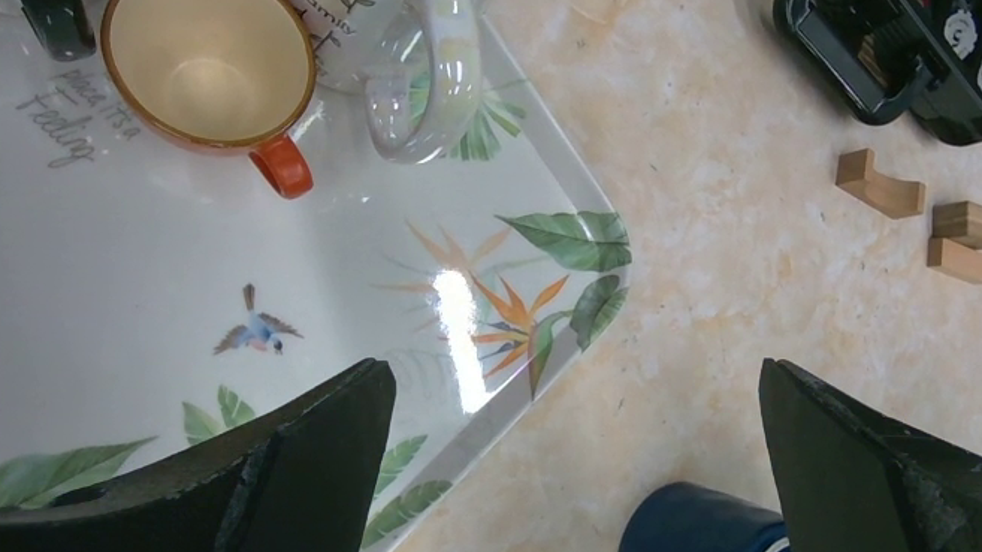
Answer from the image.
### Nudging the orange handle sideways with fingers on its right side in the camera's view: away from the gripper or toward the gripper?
away from the gripper

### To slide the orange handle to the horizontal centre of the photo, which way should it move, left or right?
right

